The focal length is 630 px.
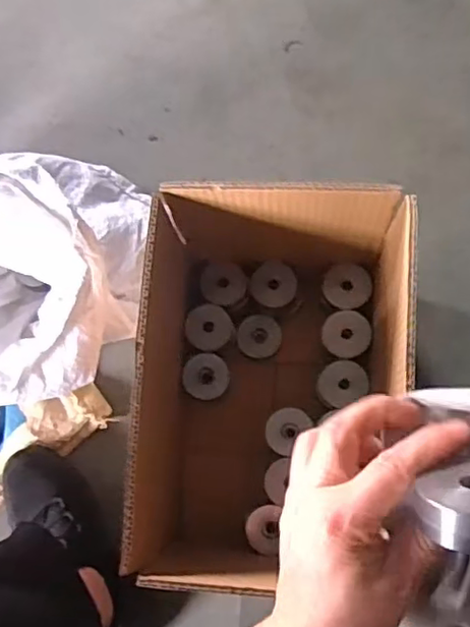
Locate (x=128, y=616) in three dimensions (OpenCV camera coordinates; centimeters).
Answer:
(-10.7, 30.4, 59.8)

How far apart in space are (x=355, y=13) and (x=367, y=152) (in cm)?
17.5

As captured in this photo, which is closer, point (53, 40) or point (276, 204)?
point (276, 204)

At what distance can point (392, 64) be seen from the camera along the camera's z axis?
785mm

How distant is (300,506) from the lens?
0.292m

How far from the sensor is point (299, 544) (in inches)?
11.11

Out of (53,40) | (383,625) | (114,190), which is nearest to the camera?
(383,625)

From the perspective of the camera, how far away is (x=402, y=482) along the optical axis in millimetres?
275

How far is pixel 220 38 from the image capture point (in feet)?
2.648

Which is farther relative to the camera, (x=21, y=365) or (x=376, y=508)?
(x=21, y=365)

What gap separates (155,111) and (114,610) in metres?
0.575

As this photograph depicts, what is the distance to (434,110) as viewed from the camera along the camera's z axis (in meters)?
0.771

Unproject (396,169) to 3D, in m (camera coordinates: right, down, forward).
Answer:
(0.188, -0.165, 0.765)

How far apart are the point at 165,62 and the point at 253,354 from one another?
0.388 metres

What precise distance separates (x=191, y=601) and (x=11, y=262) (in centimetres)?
39.9

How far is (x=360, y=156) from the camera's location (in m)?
0.768

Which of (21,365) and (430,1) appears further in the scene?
(430,1)

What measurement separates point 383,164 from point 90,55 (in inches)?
15.15

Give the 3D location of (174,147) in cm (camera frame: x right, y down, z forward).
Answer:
(-7.4, -19.8, 78.0)

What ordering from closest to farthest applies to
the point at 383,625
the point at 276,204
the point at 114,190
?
the point at 383,625 → the point at 276,204 → the point at 114,190

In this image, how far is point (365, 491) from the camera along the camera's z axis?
10.78 inches

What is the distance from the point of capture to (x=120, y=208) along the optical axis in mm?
728

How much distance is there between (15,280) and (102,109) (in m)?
0.238
